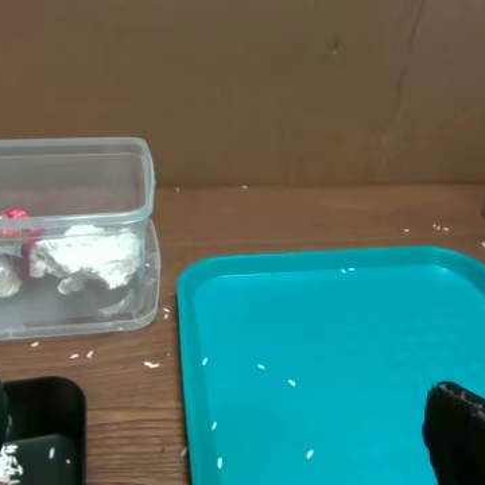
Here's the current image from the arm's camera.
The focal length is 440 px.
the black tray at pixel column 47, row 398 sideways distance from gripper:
left by 10.0 centimeters
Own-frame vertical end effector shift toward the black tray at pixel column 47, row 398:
down
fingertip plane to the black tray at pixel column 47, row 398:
11.9 centimeters
